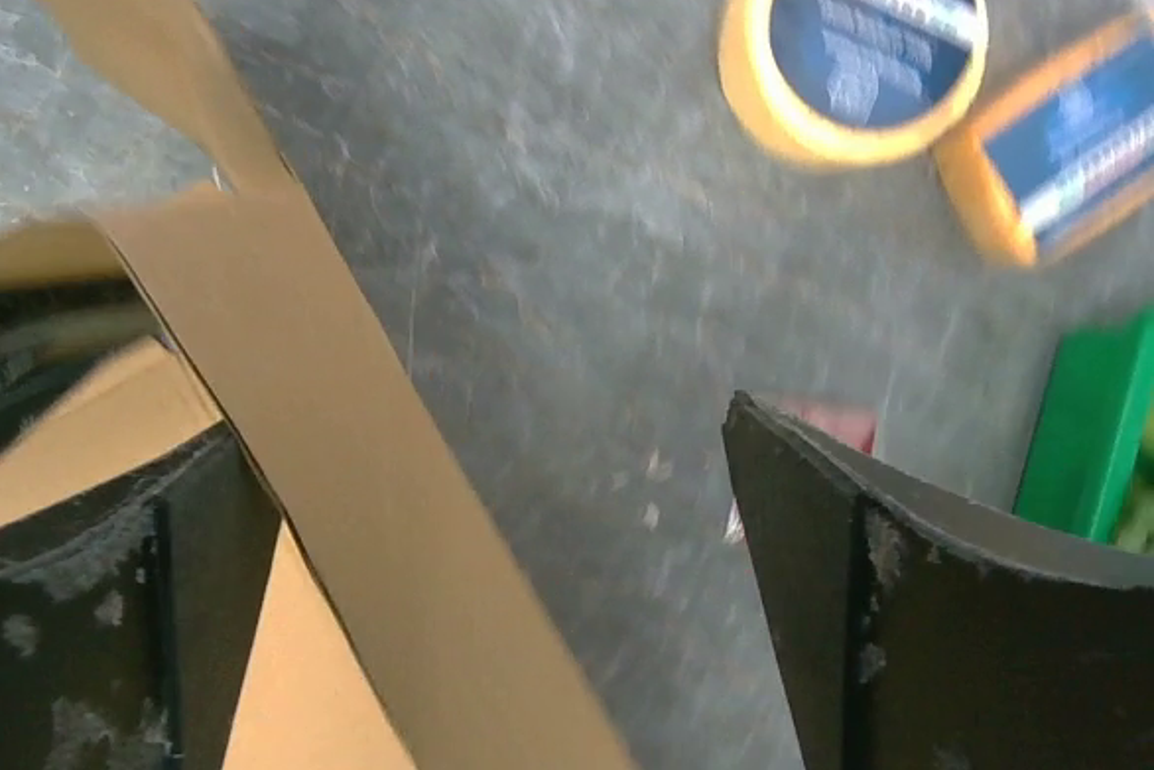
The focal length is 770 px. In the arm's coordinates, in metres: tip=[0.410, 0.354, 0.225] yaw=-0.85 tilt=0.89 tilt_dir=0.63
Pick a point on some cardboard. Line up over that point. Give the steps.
Cardboard: at (245, 276)
Spot straight below the gripper: (462, 362)
Gap right in the picture ≈ -0.049 m
Gap up in the picture ≈ 0.026 m
Picture right, in the arm's axes = (cos(yaw), sin(yaw)) = (cos(-0.85), sin(-0.85)) = (0.660, -0.751)
Picture up, in the arm's axes = (-sin(yaw), cos(yaw)) = (0.751, 0.660)
Move = gap right * picture right + gap up * picture up = -0.049 * (0.660, -0.751) + 0.026 * (0.751, 0.660) = (-0.013, 0.054) m
Goal = tip + move = (0.410, 0.354) + (-0.013, 0.054) = (0.397, 0.408) m
Distance to move = sqrt((-0.013)^2 + 0.054^2) = 0.056 m
Already lined up (within 0.02 m)? 0.056 >= 0.02, so no
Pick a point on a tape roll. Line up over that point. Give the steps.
Tape roll: at (853, 30)
Spot straight below the gripper: (462, 362)
Gap right in the picture ≈ 0.162 m
Gap up in the picture ≈ 0.139 m
Picture right, in the arm's axes = (cos(yaw), sin(yaw)) = (cos(-0.85), sin(-0.85)) = (0.660, -0.751)
Picture up, in the arm's axes = (-sin(yaw), cos(yaw)) = (0.751, 0.660)
Move = gap right * picture right + gap up * picture up = 0.162 * (0.660, -0.751) + 0.139 * (0.751, 0.660) = (0.211, -0.030) m
Goal = tip + move = (0.410, 0.354) + (0.211, -0.030) = (0.621, 0.324) m
Distance to move = sqrt(0.211^2 + (-0.030)^2) = 0.213 m
Already lined up (within 0.02 m)? 0.213 >= 0.02, so no
